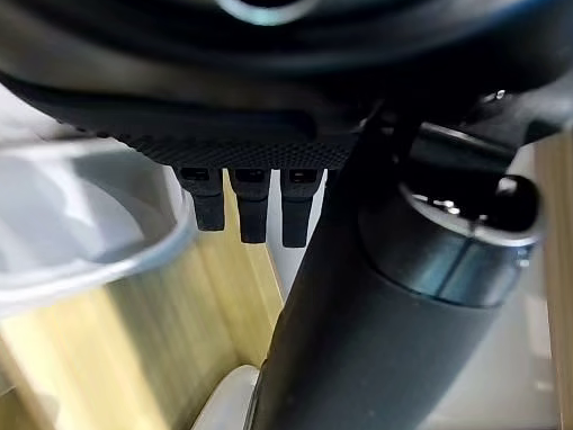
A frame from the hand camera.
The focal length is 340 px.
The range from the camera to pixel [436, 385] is 65 millimetres.
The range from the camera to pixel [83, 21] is 48 millimetres.
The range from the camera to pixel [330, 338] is 63 millimetres.
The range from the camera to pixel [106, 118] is 62 millimetres.
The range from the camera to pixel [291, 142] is 67 millimetres.
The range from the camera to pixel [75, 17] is 47 millimetres.
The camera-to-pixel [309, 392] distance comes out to 70 millimetres.
